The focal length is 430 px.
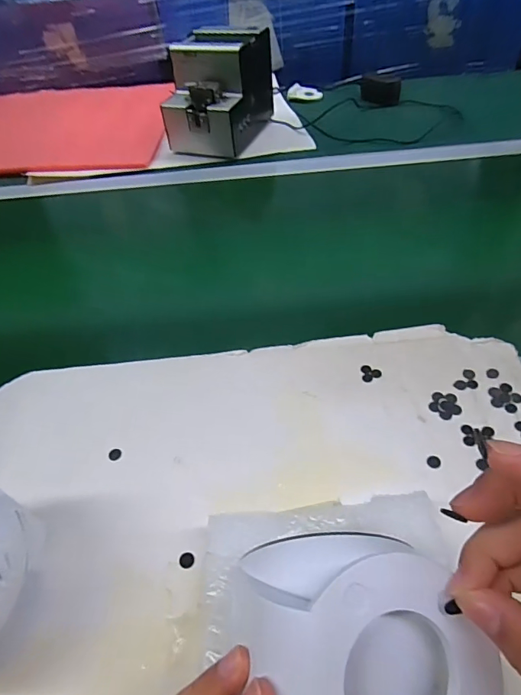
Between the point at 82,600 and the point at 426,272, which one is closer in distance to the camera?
the point at 82,600

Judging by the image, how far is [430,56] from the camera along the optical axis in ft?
3.311

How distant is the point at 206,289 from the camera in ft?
4.790

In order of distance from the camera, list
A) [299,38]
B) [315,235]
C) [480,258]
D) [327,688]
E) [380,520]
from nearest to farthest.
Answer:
[327,688]
[380,520]
[299,38]
[480,258]
[315,235]

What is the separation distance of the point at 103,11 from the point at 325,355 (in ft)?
2.990

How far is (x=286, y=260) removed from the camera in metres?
1.410

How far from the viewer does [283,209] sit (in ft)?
4.399

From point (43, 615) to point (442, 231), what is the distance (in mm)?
1235

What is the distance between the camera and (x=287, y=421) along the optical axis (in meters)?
0.371

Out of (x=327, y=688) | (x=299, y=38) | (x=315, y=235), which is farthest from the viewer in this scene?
(x=315, y=235)

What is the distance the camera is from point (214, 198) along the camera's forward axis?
1.289 meters

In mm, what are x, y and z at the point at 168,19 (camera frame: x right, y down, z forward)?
(-196, -698, 924)

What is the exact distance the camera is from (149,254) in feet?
4.413

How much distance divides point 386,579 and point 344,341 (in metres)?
0.277

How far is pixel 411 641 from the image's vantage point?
7.09 inches

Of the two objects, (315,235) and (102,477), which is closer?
(102,477)

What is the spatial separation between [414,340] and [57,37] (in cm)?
100.0

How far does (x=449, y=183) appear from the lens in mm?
1113

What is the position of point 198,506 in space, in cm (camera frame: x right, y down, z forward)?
(-4.7, 12.1, 32.9)

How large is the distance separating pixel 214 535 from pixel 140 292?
4.017ft

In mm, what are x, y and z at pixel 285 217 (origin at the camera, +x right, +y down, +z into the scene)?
(77, -405, 1349)

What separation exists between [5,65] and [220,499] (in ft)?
3.612

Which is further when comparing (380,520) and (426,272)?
(426,272)
